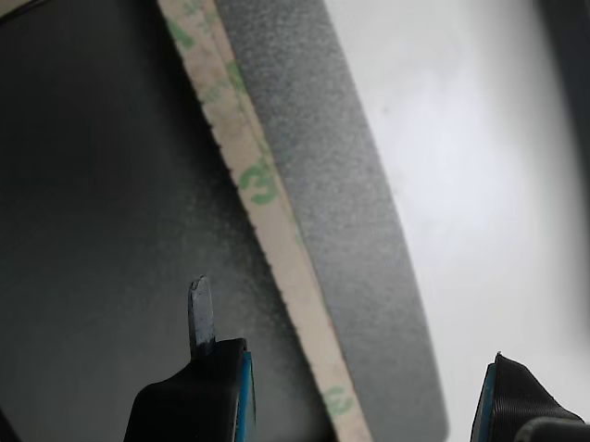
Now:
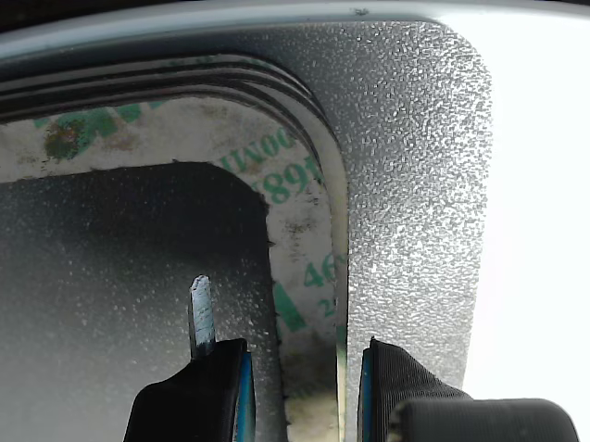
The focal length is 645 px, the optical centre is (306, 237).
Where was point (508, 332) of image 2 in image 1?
[394, 70]
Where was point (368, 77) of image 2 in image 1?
out of view
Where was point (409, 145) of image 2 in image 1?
out of view
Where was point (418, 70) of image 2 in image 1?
out of view
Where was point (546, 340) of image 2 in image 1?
[431, 74]
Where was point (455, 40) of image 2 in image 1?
out of view
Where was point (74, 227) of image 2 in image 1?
[62, 62]
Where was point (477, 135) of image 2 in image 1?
out of view
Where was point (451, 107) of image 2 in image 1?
out of view
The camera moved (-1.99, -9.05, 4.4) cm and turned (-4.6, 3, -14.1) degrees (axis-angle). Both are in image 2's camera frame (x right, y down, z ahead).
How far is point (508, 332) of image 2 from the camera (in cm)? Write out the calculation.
In image 1: (394, 70)
Lens distortion: too large to triangulate
Depth by eye ≈ 16.2 cm
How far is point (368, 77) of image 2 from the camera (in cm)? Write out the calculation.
In image 1: out of view, so can't triangulate
Depth by eye ≈ 12.8 cm
